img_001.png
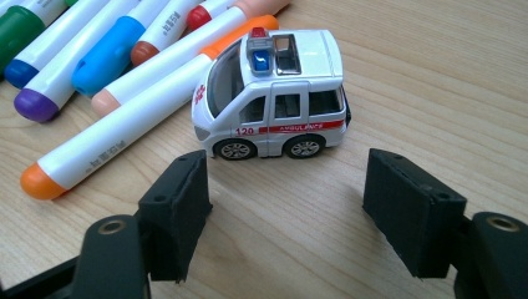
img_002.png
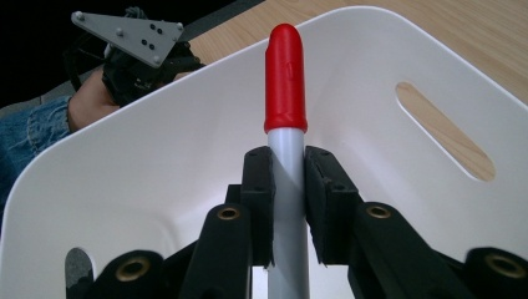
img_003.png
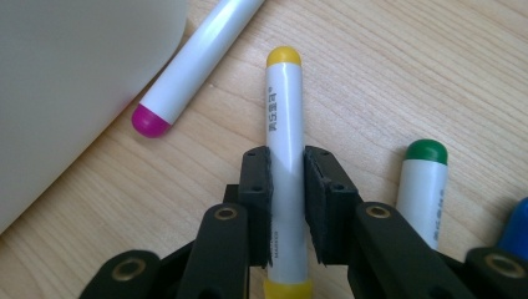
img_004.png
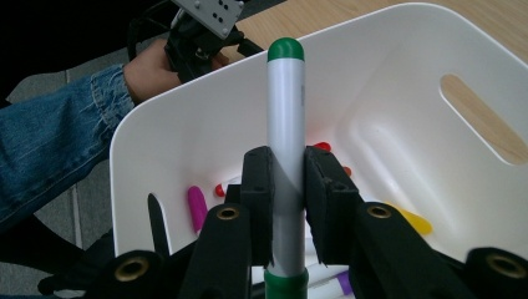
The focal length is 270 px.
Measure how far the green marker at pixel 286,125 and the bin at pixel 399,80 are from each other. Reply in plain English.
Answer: distance from the green marker at pixel 286,125 to the bin at pixel 399,80 is roughly 0.196 meters
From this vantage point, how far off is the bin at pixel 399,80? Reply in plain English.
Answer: Relative to the camera, the bin at pixel 399,80 sits at a depth of 0.245 meters.
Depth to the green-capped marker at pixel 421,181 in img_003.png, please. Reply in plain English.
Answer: The camera sees the green-capped marker at pixel 421,181 in img_003.png at a depth of 0.097 meters.
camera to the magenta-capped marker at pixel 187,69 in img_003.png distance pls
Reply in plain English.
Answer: Measured from the camera, the magenta-capped marker at pixel 187,69 in img_003.png is 0.107 meters away.
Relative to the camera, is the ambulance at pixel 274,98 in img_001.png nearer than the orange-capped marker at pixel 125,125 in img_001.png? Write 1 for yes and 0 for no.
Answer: 1
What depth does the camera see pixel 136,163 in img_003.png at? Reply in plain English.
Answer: The distance between the camera and pixel 136,163 in img_003.png comes out to 0.114 meters.
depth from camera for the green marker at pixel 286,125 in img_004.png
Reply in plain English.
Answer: Seen from the camera, the green marker at pixel 286,125 in img_004.png lies at a depth of 0.097 meters.
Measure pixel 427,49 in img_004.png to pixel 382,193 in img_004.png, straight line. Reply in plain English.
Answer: The straight-line distance between pixel 427,49 in img_004.png and pixel 382,193 in img_004.png is 0.140 meters.
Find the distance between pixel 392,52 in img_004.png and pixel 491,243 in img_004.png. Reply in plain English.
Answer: The estimated distance from pixel 491,243 in img_004.png to pixel 392,52 in img_004.png is 0.176 meters.
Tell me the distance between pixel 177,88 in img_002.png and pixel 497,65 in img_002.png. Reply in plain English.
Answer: A string stretched from pixel 177,88 in img_002.png to pixel 497,65 in img_002.png would measure 0.350 meters.
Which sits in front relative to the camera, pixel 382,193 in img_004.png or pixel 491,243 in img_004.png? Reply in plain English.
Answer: Depth-wise, of pixel 382,193 in img_004.png and pixel 491,243 in img_004.png, the nearer is pixel 491,243 in img_004.png.
